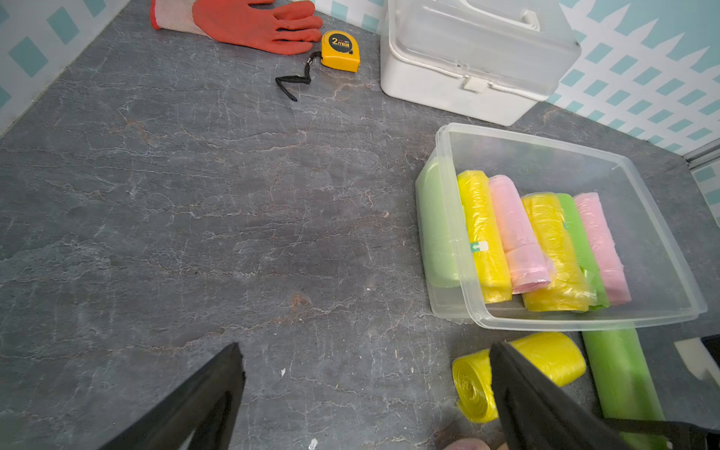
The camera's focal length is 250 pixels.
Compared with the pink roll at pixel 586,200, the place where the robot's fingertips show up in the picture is lower.
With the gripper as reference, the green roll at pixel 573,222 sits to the right.
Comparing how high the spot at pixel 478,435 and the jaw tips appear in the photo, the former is lower.
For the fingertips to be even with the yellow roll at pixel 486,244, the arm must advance 7 in.
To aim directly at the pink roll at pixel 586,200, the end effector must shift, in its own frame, down.
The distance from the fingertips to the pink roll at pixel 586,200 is 17 in.
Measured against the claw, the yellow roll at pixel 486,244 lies right.
